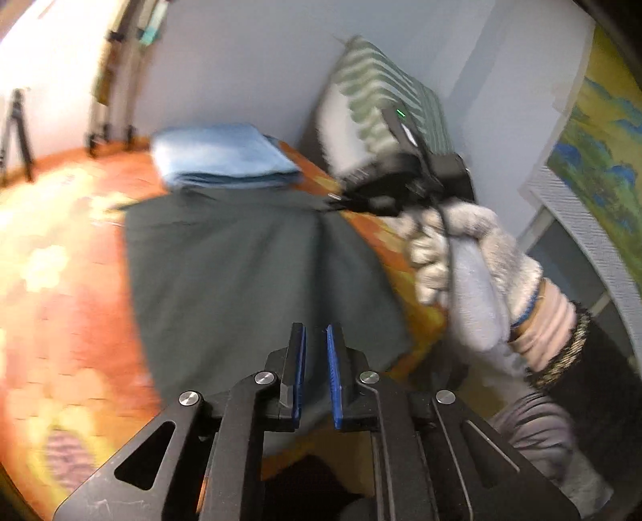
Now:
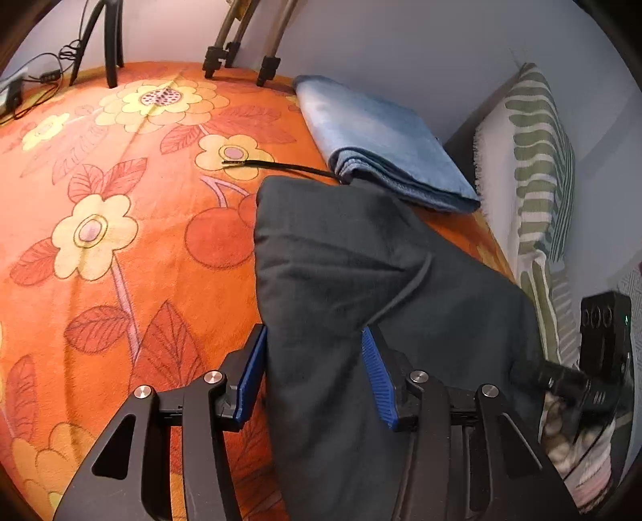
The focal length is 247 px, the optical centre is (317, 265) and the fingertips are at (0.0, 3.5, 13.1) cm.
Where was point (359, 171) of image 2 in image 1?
[186, 188]
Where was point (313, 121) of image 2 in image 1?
[159, 165]
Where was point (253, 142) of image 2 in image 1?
[123, 194]
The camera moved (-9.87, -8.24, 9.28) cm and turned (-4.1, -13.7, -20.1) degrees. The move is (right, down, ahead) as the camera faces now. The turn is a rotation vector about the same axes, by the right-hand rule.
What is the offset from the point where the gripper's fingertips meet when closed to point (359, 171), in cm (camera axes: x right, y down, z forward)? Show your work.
In image 1: (186, 188)
Lens distortion: too large to triangulate
Depth ≈ 21.2 cm
Right of the camera ≈ 3.8 cm
Down from the camera ≈ -8.6 cm
Offset = (right, down, depth) - fingertips = (3.8, -8.6, 21.2) - (0.0, 3.5, 13.1) = (3.8, -12.1, 8.1) cm
Between the fingers? no
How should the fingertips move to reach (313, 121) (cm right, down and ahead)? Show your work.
In image 1: (159, 165)
Lens distortion: too large to triangulate
Depth ≈ 25.2 cm
Right of the camera ≈ -0.5 cm
Down from the camera ≈ -16.8 cm
Offset = (right, down, depth) - fingertips = (-0.5, -16.8, 25.2) - (0.0, 3.5, 13.1) = (-0.5, -20.3, 12.1) cm
Between the fingers? no
